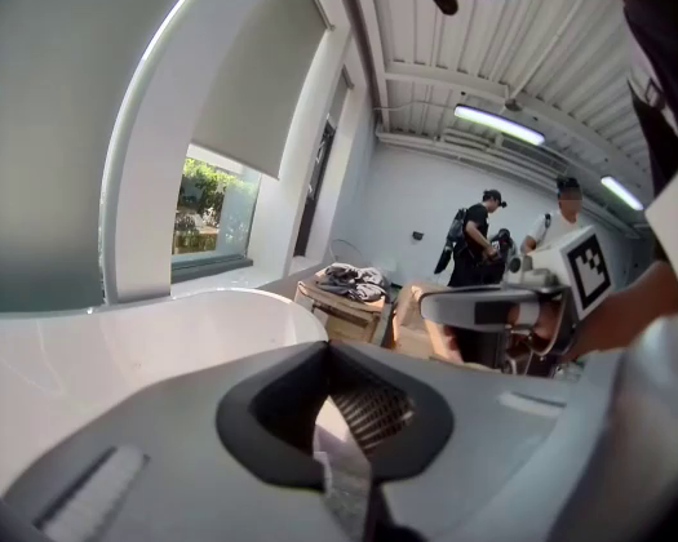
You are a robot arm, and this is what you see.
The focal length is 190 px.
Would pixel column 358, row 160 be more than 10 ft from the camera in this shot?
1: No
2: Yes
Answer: 1
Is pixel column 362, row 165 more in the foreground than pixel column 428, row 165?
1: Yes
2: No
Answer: 1
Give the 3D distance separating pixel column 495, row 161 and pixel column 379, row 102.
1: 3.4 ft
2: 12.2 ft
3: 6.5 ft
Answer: 3
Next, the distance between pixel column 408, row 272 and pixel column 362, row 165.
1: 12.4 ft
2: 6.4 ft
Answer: 2
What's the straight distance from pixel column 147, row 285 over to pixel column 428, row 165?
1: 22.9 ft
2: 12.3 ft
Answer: 2
